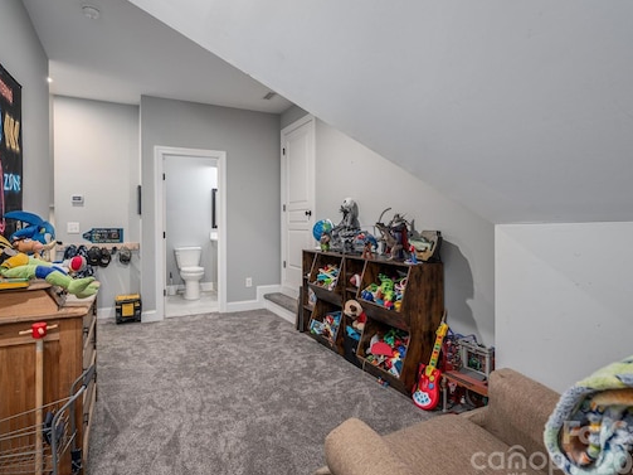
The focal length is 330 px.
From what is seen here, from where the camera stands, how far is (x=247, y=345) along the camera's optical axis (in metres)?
3.27

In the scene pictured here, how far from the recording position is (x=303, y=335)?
3627mm

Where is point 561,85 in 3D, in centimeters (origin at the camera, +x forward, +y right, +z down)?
(98, 68, -43)

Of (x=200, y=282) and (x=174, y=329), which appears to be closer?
(x=174, y=329)

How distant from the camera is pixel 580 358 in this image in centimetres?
144

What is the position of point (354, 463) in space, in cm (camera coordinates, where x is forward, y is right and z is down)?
(86, 9, 56)

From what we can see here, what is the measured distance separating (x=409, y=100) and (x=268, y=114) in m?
3.85

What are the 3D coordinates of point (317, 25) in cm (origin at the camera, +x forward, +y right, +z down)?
(126, 0, -81)

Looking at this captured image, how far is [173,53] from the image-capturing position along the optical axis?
118 inches

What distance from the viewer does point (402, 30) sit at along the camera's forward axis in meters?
1.08

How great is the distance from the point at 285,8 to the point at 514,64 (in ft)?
2.77

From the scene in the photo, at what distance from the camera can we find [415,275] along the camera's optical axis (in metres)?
2.42

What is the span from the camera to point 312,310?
3.55 metres

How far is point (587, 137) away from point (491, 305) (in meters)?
1.46

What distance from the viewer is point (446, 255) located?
2578 millimetres

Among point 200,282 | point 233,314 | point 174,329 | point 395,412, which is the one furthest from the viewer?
point 200,282

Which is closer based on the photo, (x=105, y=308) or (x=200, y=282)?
(x=105, y=308)

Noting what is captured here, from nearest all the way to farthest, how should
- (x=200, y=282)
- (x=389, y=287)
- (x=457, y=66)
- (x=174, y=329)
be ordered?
(x=457, y=66) → (x=389, y=287) → (x=174, y=329) → (x=200, y=282)

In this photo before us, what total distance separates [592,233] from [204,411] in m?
2.23

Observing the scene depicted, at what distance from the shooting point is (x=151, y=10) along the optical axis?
1821mm

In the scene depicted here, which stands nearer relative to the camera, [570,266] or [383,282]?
[570,266]

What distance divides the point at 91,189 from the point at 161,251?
1.21 metres

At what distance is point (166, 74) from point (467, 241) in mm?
3354
